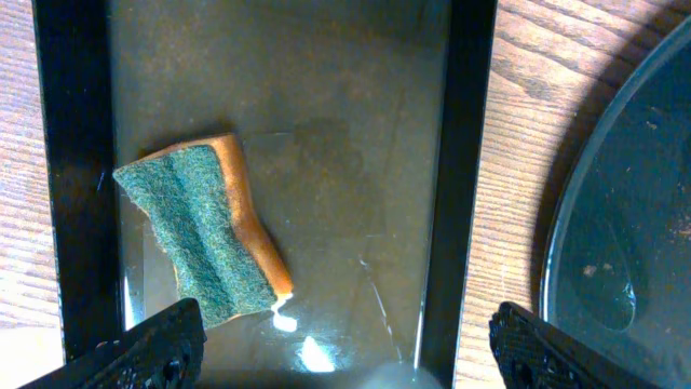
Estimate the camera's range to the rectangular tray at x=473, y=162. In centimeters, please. about 17 cm
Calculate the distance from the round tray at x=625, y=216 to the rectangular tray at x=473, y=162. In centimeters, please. about 12 cm
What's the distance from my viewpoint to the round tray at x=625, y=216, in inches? about 8 in
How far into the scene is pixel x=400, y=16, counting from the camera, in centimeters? about 18 cm
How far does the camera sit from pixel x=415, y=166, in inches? about 8 in
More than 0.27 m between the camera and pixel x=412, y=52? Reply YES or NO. NO
